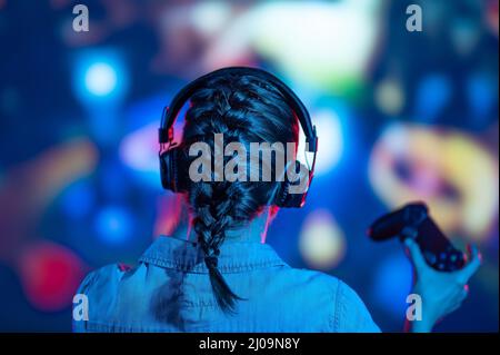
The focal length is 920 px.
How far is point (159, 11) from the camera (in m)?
1.47
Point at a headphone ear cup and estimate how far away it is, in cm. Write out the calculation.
Pixel: (289, 195)
Edge pixels: (285, 206), (305, 166)
Size in pixels = √((305 - 285)² + (206 - 166)²) = 45 px
Real size ≈ 5.3 cm
Distance from the camera = focal length · real size / size in pixels = 920 · 5.3 / 45 = 108.4 cm
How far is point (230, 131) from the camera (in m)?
0.97
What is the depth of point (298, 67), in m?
1.47
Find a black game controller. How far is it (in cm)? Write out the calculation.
Pixel: (420, 234)
Edge pixels: (385, 215), (465, 263)
Size in pixels = √((465 - 385)² + (263 - 215)²) = 93 px
Real size ≈ 13.1 cm
Distance from the camera = focal length · real size / size in pixels = 920 · 13.1 / 93 = 129.6 cm
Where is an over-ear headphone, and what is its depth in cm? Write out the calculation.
Pixel: (178, 159)
Edge pixels: (158, 135), (317, 139)
Size in pixels = √((317 - 158)² + (139 - 135)²) = 159 px
Real size ≈ 19.2 cm
Distance from the camera = focal length · real size / size in pixels = 920 · 19.2 / 159 = 111.1 cm
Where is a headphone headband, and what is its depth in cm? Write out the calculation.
Pixel: (238, 70)
Edge pixels: (171, 101), (305, 106)
Size in pixels = √((305 - 171)² + (106 - 101)²) = 134 px
Real size ≈ 16.3 cm
Distance from the camera = focal length · real size / size in pixels = 920 · 16.3 / 134 = 111.9 cm
